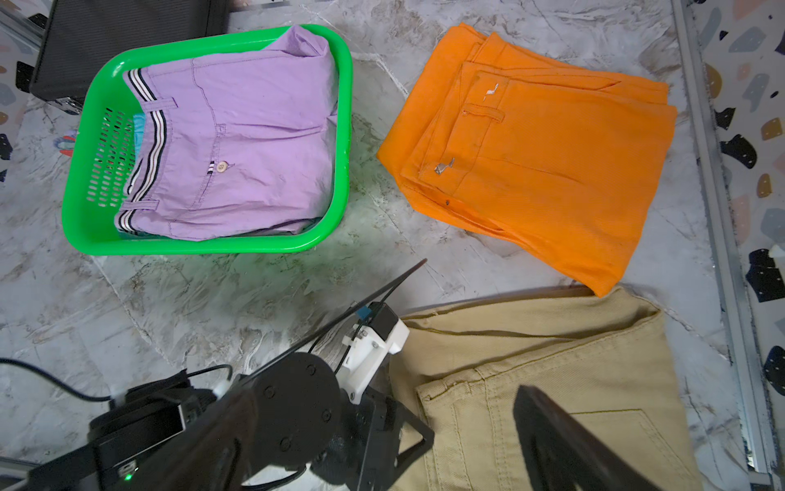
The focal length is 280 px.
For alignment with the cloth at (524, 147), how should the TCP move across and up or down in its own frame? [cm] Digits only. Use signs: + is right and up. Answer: 17, 4
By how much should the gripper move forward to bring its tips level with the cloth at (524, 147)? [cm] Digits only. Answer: 29
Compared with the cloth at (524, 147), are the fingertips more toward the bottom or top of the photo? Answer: bottom
